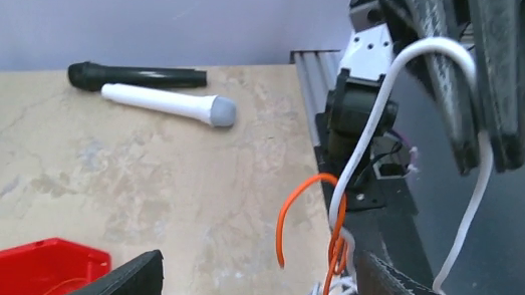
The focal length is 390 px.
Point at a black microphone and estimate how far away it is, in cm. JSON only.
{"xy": [86, 75], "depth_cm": 65.6}
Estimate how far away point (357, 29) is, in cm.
16.9
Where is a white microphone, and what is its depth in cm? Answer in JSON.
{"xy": [216, 110], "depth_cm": 60.6}
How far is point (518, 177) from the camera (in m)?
0.58
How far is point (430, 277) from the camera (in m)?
0.47
